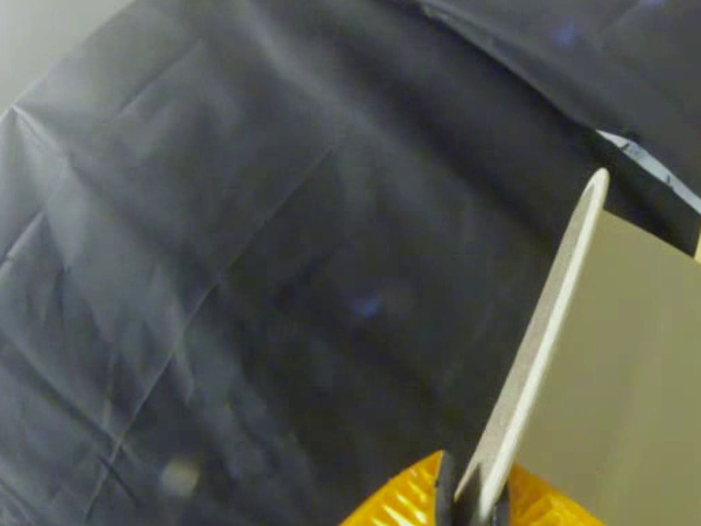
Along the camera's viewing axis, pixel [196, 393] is 60.1 centimetres out.
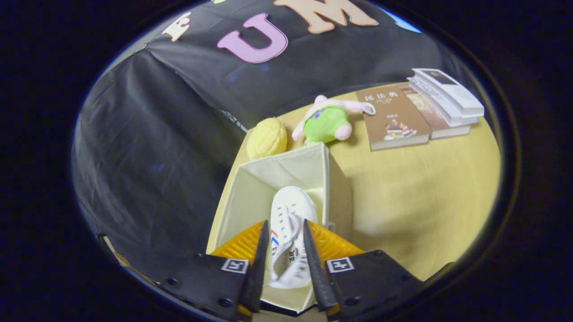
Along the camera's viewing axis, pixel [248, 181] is 29.2 centimetres out.
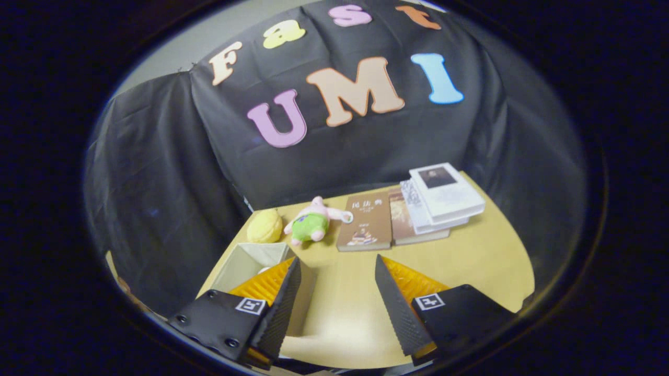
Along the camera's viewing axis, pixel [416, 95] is 54.2 centimetres out.
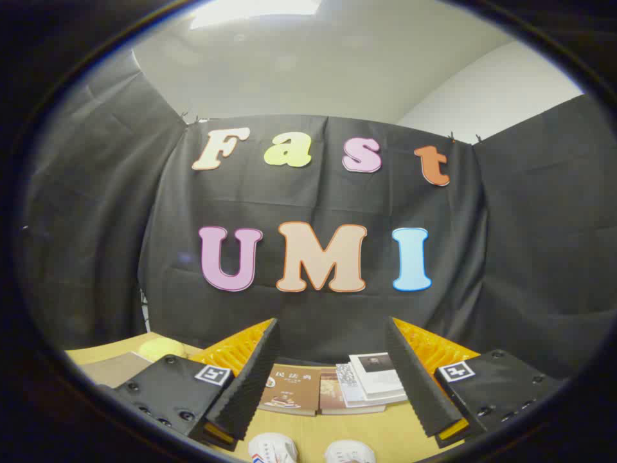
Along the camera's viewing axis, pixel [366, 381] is 37.5 centimetres out.
